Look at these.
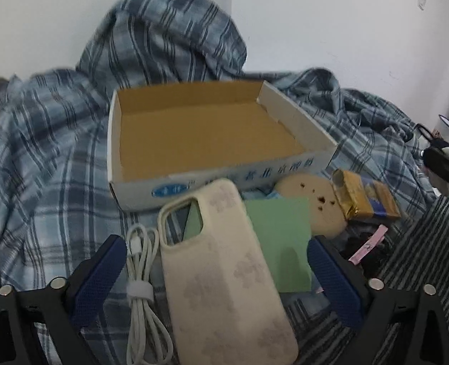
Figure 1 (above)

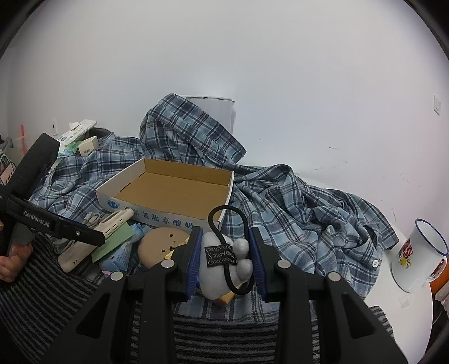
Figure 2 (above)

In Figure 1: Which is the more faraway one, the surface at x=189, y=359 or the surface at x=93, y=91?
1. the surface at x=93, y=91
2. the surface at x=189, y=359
1

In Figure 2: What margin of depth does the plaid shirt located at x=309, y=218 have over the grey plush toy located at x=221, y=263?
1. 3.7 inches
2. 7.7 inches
2

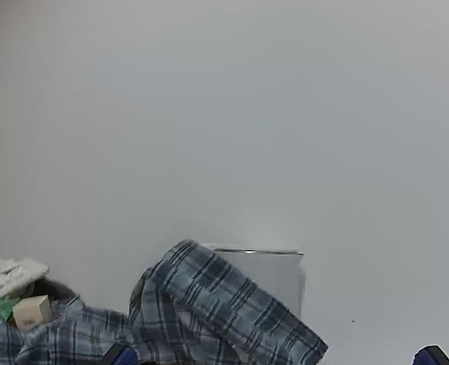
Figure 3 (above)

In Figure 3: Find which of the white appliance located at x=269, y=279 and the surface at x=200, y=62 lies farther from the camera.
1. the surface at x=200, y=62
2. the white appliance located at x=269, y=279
1

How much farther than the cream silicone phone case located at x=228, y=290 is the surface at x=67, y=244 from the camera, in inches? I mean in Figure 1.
0.8 inches

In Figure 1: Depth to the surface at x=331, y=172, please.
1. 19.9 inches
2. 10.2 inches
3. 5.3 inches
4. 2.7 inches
2

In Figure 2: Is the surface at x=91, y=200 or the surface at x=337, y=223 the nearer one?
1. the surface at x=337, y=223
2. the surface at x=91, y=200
1

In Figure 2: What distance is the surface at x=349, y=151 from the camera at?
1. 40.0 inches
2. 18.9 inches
2

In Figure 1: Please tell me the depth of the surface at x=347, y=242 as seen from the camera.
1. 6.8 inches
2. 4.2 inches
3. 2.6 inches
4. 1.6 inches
1

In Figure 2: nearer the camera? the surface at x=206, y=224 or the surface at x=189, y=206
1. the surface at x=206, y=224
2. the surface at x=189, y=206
1

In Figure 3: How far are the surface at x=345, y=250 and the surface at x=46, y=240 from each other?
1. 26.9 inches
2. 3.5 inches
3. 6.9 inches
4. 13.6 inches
1

